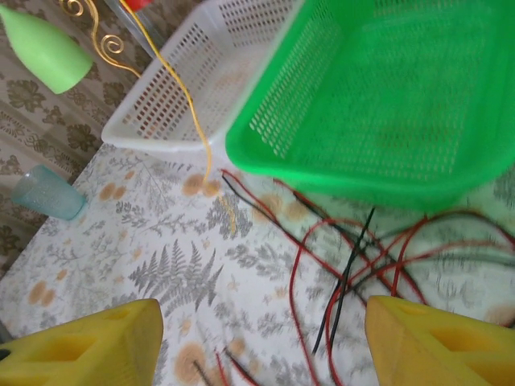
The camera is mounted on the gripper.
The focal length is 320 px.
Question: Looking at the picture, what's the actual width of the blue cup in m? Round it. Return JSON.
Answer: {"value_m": 0.07}

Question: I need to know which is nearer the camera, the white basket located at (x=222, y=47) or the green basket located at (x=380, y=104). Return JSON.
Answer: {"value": "green basket"}

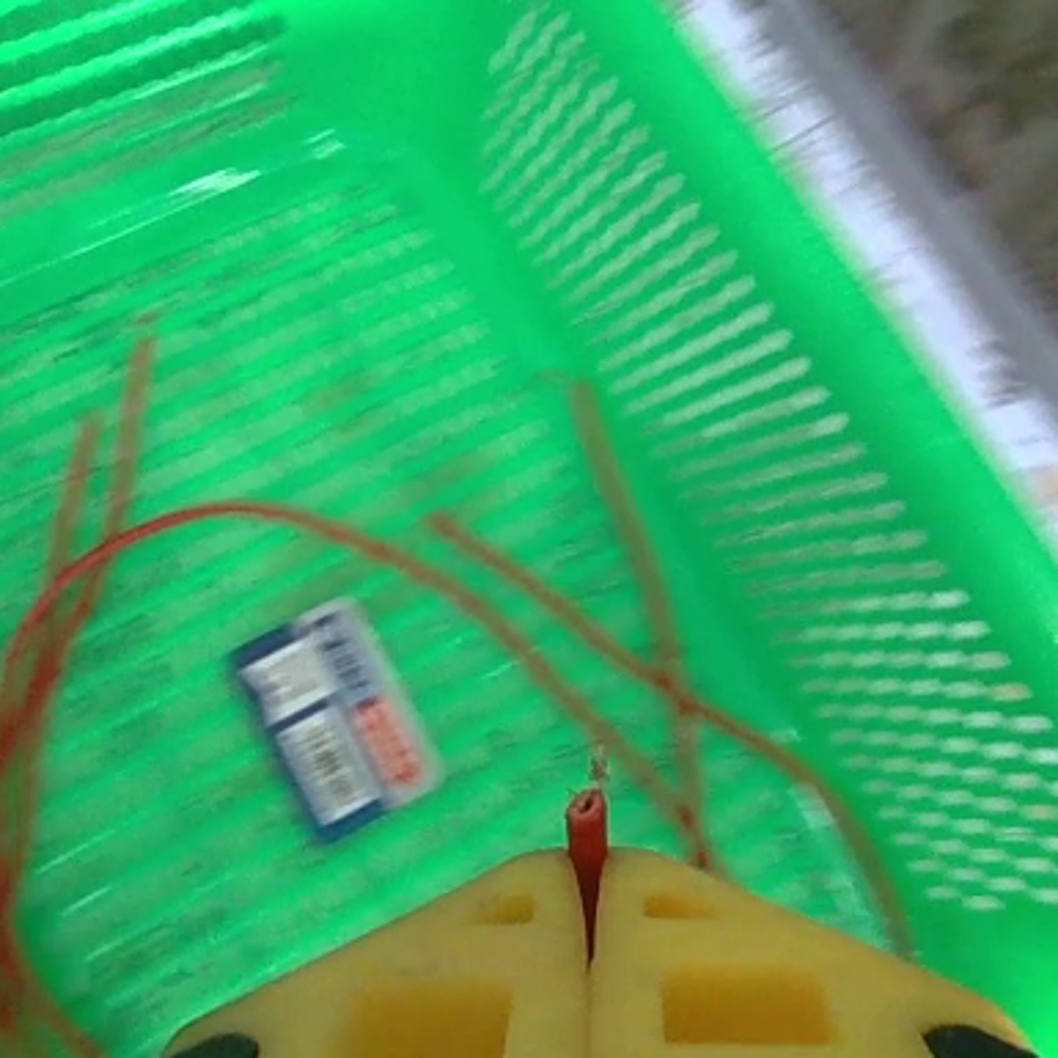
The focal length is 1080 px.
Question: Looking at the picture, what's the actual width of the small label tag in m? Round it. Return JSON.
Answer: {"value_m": 0.03}

